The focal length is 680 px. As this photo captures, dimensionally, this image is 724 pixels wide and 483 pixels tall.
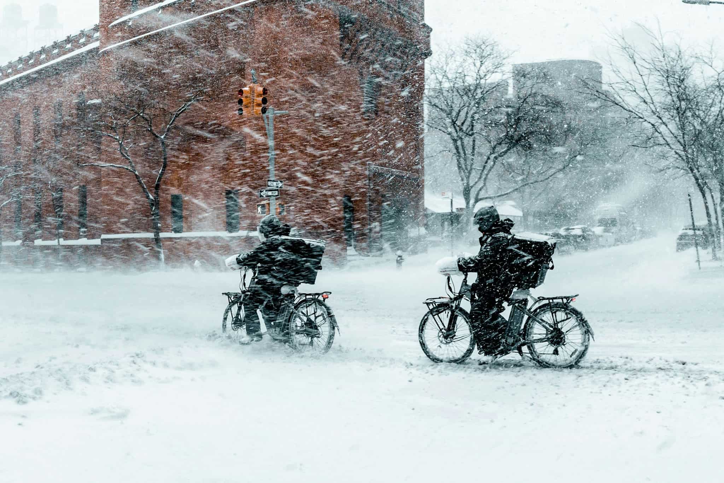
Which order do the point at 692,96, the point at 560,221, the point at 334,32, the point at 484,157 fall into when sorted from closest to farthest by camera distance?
the point at 692,96 < the point at 334,32 < the point at 484,157 < the point at 560,221

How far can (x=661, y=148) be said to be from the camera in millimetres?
28016

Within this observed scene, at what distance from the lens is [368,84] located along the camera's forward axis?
97.6 ft

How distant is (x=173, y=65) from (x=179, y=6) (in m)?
2.81

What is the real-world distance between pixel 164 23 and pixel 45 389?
31561 millimetres

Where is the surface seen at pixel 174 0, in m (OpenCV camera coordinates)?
(-9.09, -11.69, 33.06)

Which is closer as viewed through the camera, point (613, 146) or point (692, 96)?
point (692, 96)

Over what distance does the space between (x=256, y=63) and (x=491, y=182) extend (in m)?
32.0

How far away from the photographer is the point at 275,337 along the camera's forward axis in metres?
7.95

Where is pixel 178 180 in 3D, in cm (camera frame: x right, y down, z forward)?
(-896, -298, 3328)

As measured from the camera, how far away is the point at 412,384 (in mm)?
6211

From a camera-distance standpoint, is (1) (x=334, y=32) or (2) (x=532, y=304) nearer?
(2) (x=532, y=304)

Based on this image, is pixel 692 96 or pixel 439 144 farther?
pixel 439 144

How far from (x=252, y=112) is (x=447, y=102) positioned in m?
17.1

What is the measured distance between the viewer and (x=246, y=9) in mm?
30562

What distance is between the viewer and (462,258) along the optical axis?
22.7 ft

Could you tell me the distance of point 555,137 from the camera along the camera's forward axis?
113 ft

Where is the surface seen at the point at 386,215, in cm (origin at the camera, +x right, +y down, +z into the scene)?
(108, -115, 3050)

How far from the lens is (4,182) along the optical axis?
43.6 m

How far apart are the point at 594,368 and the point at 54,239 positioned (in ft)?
129

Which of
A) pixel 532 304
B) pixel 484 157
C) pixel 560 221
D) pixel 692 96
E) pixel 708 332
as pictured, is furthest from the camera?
pixel 560 221

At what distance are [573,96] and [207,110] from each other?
2882cm

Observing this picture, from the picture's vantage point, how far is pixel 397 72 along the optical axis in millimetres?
31562
